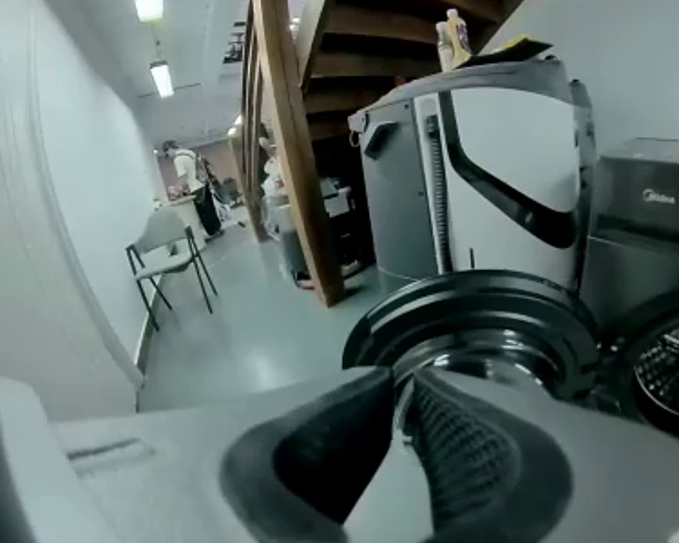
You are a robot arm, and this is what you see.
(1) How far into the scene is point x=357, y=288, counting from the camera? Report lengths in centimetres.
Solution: About 185.8 cm.
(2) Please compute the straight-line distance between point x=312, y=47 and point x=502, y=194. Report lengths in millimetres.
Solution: About 1131 mm.
